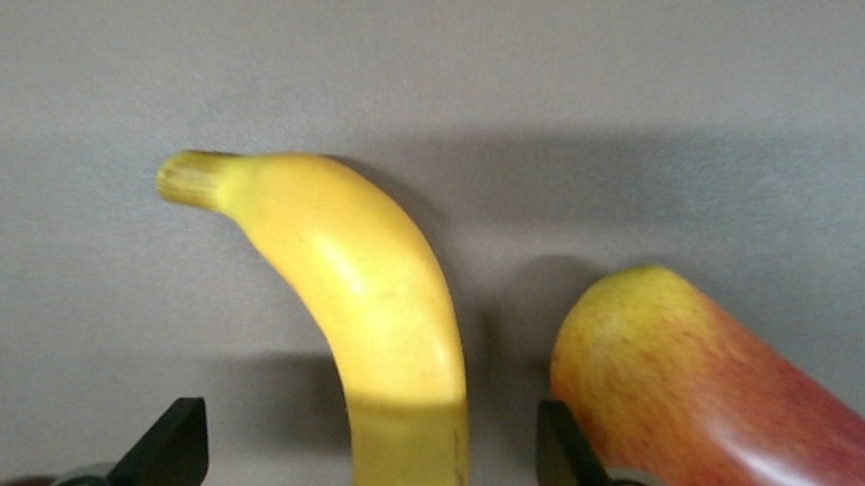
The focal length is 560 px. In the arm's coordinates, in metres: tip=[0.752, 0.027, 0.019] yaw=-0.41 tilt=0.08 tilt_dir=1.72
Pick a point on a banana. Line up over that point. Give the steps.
Banana: pixel (375, 329)
Going straight down, the gripper lands at: (371, 430)
Gap right in the image ≈ 0.005 m
Gap up in the image ≈ 0.035 m
Image right, in the arm's axes = (cos(yaw), sin(yaw)) = (cos(-0.41), sin(-0.41)) = (0.917, -0.399)
Image up, in the arm's axes = (-sin(yaw), cos(yaw)) = (0.399, 0.917)
Move = gap right * image right + gap up * image up = 0.005 * (0.917, -0.399) + 0.035 * (0.399, 0.917) = (0.019, 0.030) m
New position = tip + move = (0.752, 0.027) + (0.019, 0.030) = (0.771, 0.057) m
Distance to move = sqrt(0.019^2 + 0.030^2) = 0.036 m
Lined up to begin with (within 0.02 m)? 0.036 >= 0.02, so no
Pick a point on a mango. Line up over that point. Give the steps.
Mango: pixel (706, 401)
Going straight down, the gripper lands at: (371, 430)
Gap right in the image ≈ 0.082 m
Gap up in the image ≈ 0.018 m
Image right, in the arm's axes = (cos(yaw), sin(yaw)) = (cos(-0.41), sin(-0.41)) = (0.917, -0.399)
Image up, in the arm's axes = (-sin(yaw), cos(yaw)) = (0.399, 0.917)
Move = gap right * image right + gap up * image up = 0.082 * (0.917, -0.399) + 0.018 * (0.399, 0.917) = (0.082, -0.016) m
New position = tip + move = (0.752, 0.027) + (0.082, -0.016) = (0.834, 0.011) m
Distance to move = sqrt(0.082^2 + (-0.016)^2) = 0.084 m
Lined up to begin with (within 0.02 m)? 0.084 >= 0.02, so no
